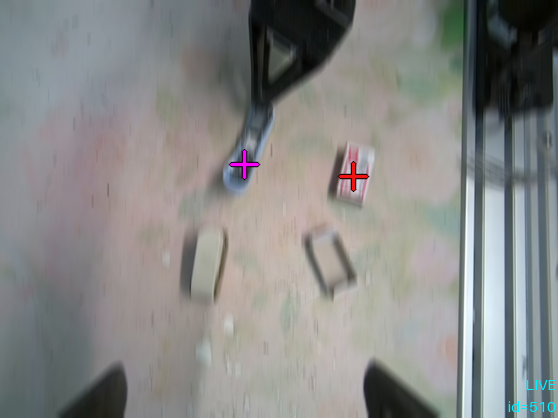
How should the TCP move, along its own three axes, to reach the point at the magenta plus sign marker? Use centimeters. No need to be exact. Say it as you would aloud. Zero centimetres to the right, four centimetres up, twenty centimetres forward.
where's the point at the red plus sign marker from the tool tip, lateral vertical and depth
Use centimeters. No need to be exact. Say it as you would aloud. Twelve centimetres to the right, three centimetres up, nineteen centimetres forward.
